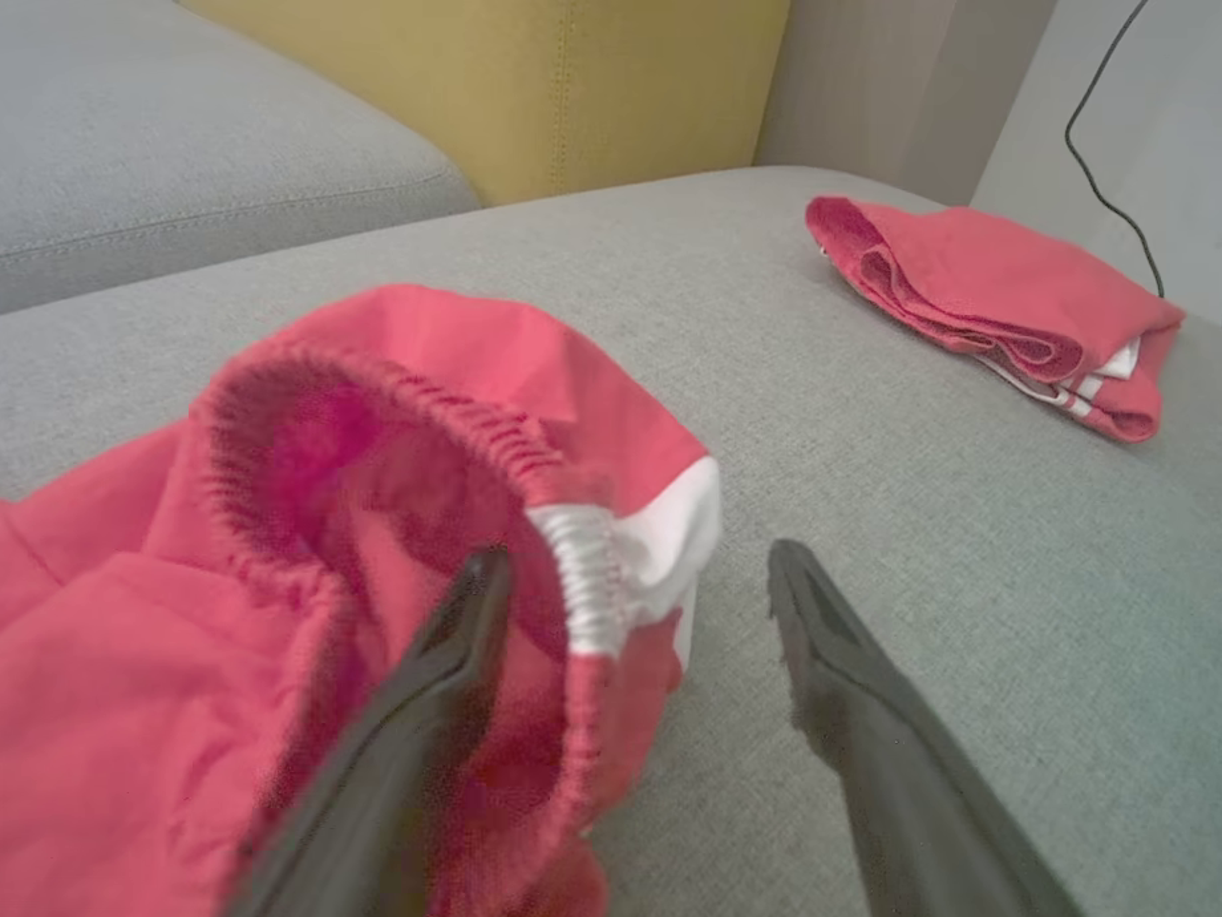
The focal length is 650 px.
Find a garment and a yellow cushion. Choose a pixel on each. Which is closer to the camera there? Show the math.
Garment: pixel (998, 290), depth ≈ 32.3 cm
Yellow cushion: pixel (573, 95), depth ≈ 55.1 cm
Depths: 32.3 < 55.1
Closer: garment
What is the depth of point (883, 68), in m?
0.63
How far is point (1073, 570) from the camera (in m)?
0.23
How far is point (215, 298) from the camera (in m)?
0.28
